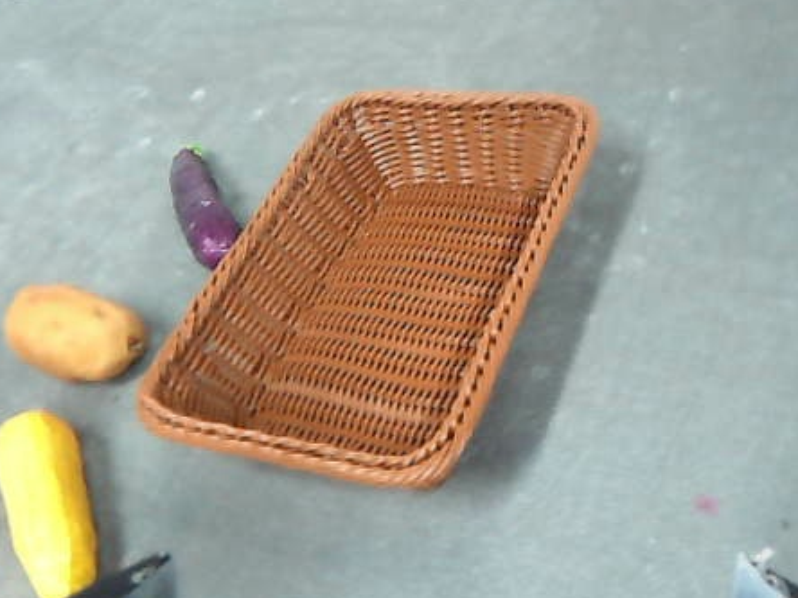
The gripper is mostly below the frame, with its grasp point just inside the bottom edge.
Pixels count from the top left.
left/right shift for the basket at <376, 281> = Left by 6.2 centimeters.
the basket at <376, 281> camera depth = 52.2 centimeters.
